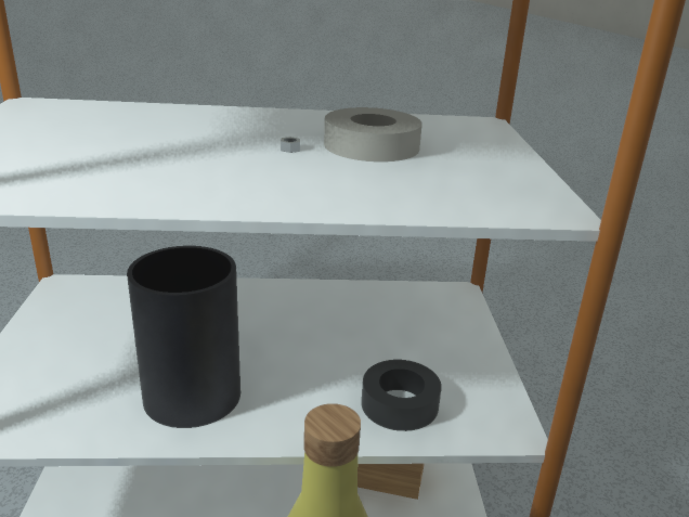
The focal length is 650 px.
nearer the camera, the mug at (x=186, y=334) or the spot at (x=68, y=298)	The mug at (x=186, y=334).
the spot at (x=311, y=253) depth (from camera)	40.8 inches.
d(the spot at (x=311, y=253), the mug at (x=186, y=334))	25.3 inches.
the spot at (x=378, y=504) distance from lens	22.9 inches.
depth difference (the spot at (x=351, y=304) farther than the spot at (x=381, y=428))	5.6 inches.
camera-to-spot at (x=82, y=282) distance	23.4 inches.
